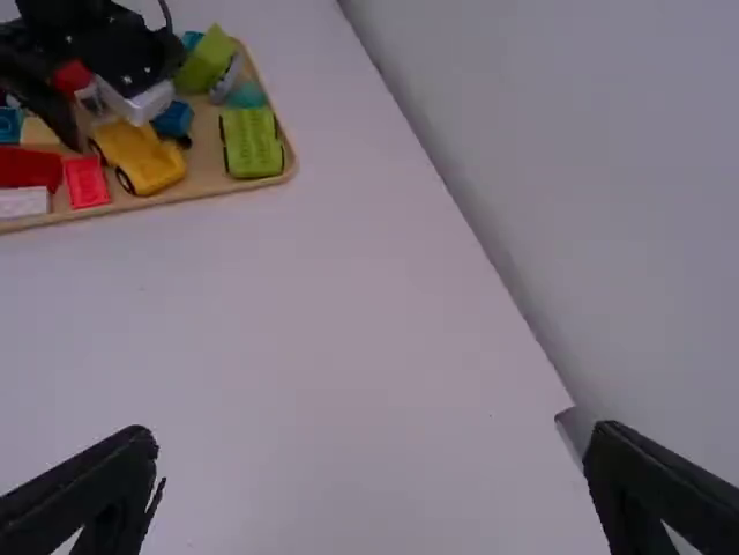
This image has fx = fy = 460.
- If the camera had to face the red block near (86, 184) squarely, which way would it rotate, left or right?
= left
- If you guide a person facing the camera toward the red block near (86, 184) by clock directions, with 12 straight ahead, is it closer to 9 o'clock or 3 o'clock?
= 3 o'clock
